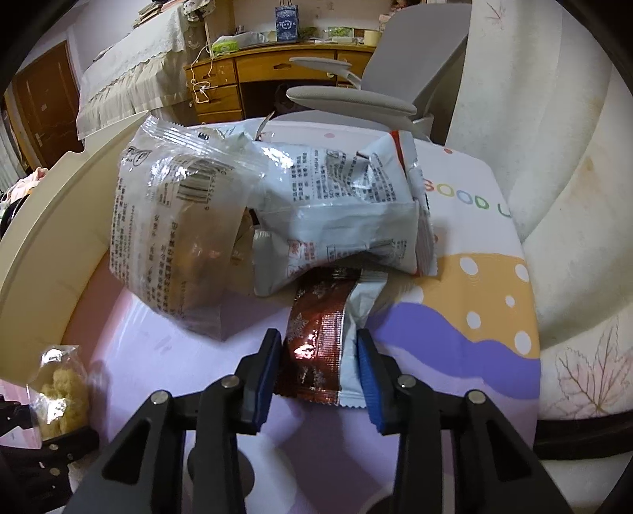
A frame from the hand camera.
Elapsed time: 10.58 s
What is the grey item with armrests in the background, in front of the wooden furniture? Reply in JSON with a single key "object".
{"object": "chair"}

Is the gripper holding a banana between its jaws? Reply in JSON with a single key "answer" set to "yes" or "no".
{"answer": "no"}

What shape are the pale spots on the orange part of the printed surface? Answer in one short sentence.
They are round or oval.

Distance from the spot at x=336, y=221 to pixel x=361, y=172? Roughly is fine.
The real-world distance between pixel x=361, y=172 and the spot at x=336, y=221 is approximately 32 millimeters.

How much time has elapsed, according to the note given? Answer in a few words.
10.58 seconds

